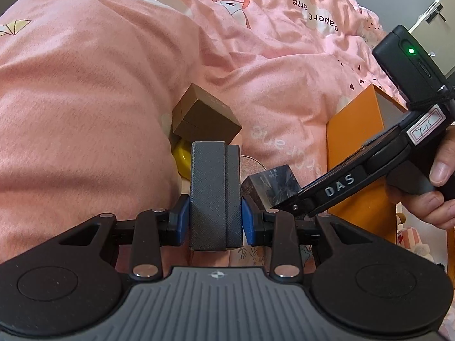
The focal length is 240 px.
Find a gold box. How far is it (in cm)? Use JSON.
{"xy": [204, 118], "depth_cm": 23.9}
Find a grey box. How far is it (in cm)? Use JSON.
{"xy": [214, 195], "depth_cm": 14.5}
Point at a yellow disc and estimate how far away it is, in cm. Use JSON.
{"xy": [182, 158], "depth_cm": 25.3}
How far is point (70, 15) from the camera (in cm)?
15.3
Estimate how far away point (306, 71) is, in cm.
36.9
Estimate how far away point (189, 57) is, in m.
0.289
